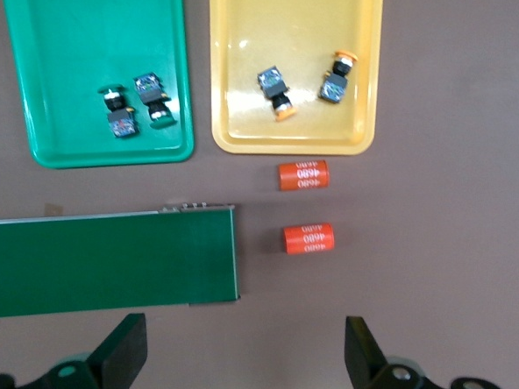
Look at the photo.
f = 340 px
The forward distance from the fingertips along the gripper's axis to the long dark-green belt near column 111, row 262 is 35 cm.
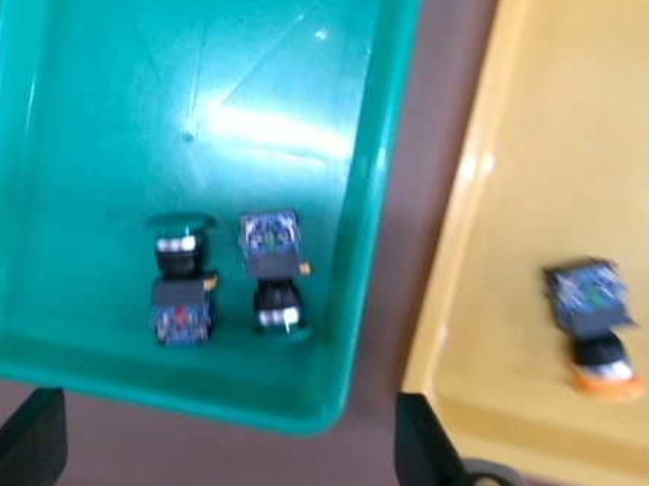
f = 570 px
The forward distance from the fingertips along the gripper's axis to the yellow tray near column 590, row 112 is 19 cm.
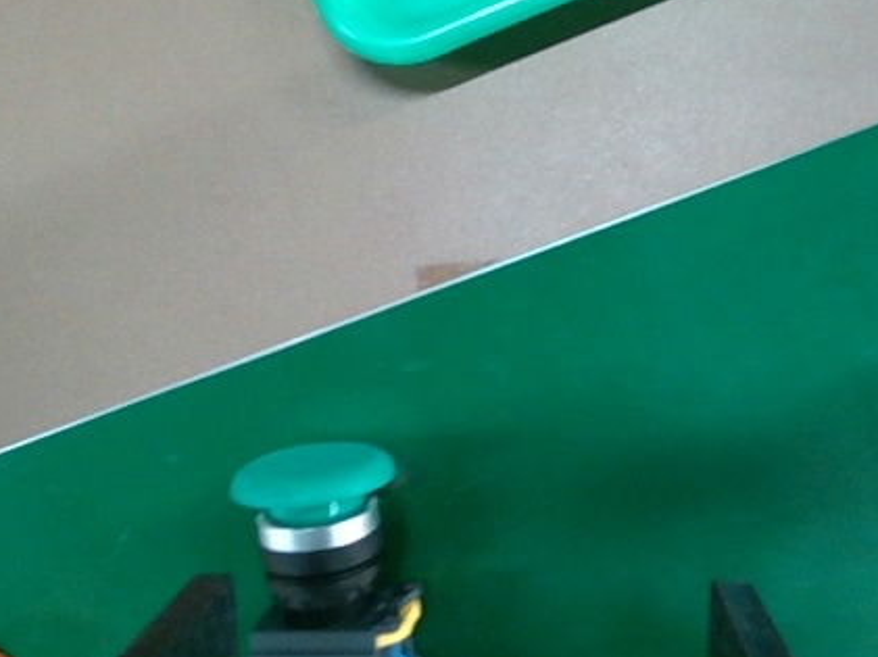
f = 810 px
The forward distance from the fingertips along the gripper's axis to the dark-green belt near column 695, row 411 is 4 cm.
